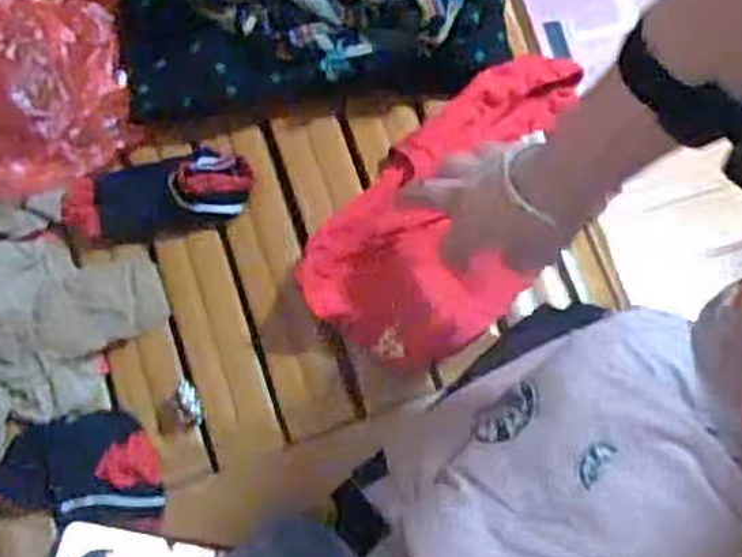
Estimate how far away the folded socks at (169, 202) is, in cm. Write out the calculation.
Opposite edges: (62, 224), (253, 175)
Actual size ≈ 16.0 cm
Apparent size = √((253 - 62)² + (224 - 175)²) = 197 px
Focal length ≈ 880 px
Distance from the camera = focal length × actual size / apparent size = 880 × 16.0 / 197 = 71.5 cm
